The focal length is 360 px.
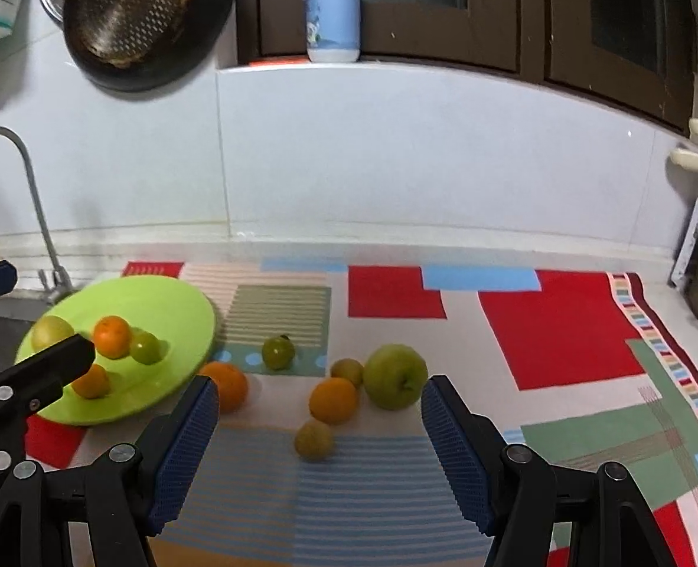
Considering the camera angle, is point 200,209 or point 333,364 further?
point 200,209

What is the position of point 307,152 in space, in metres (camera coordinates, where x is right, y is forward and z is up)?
(-0.044, 0.382, 0.145)

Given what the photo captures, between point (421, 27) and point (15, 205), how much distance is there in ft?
2.149

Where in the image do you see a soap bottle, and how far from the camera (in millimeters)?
(333, 0), 295 millimeters

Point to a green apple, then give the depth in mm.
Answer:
(395, 376), 250 mm

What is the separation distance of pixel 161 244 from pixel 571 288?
53.0cm

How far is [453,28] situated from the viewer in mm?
359

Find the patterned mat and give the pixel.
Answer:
[551,324]

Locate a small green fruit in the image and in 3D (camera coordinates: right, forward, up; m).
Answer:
(278, 352), at (-0.058, 0.293, -0.057)

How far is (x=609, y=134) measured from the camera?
0.356 m

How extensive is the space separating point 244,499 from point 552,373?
0.283 meters

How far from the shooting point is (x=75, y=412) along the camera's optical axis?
21.2 centimetres

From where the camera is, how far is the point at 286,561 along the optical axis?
0.529 ft

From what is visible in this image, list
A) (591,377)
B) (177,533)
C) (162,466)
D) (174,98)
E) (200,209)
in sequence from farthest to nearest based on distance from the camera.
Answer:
(200,209)
(174,98)
(591,377)
(177,533)
(162,466)

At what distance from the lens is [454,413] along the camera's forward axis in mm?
93

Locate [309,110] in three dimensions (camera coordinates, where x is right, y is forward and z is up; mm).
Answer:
(-39, 357, 185)

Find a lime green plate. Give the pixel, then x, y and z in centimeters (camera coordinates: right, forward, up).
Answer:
[173, 301], at (-18.4, 35.3, -1.9)

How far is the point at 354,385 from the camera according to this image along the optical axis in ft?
0.882

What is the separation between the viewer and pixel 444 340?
0.342m

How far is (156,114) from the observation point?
1.138ft

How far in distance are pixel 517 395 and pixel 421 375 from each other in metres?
0.100

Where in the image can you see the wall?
(137,141)

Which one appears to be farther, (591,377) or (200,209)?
(200,209)
